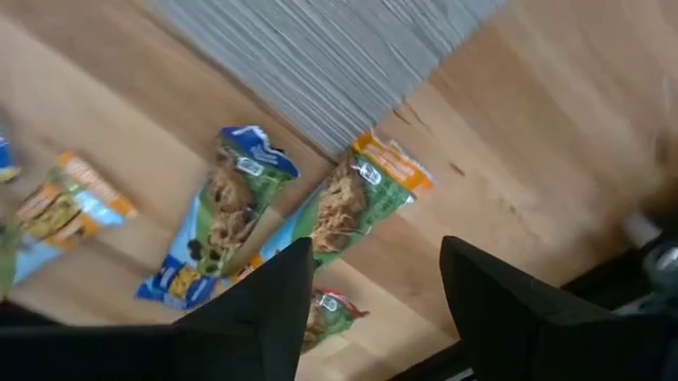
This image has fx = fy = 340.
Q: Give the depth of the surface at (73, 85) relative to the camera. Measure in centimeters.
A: It's about 15.6 centimeters away.
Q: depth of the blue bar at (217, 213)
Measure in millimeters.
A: Close to 173 millimeters.
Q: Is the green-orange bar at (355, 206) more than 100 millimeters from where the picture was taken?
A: Yes.
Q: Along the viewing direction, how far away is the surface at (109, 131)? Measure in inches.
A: That's 6.6 inches.
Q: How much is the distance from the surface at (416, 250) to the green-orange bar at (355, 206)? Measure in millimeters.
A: Just about 51 millimeters.
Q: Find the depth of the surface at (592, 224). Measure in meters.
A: About 0.181 meters.
